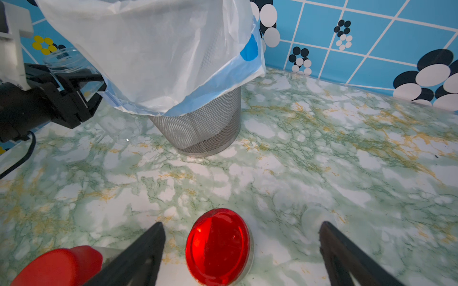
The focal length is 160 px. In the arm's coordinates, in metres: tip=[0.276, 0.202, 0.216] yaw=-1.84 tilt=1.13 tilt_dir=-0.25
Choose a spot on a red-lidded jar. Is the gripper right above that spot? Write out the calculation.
Red-lidded jar: at (219, 247)
Spot straight below the gripper: (241, 247)
Gap right in the picture ~ -0.021 m
Gap up in the picture ~ 0.000 m
Picture right, in the arm's axes = (cos(yaw), sin(yaw)) = (cos(-1.84), sin(-1.84)) = (-0.266, -0.964)
Picture up, in the arm's axes = (-sin(yaw), cos(yaw)) = (0.964, -0.266)
Move = gap right * picture right + gap up * picture up = -0.021 * (-0.266, -0.964) + 0.000 * (0.964, -0.266) = (0.006, 0.020) m
Target = tip + move = (0.276, 0.202) + (0.006, 0.020) = (0.282, 0.222) m
Distance to move = sqrt(0.006**2 + 0.020**2) = 0.021 m
Lined up (within 0.02 m)? 0.021 >= 0.02, so no
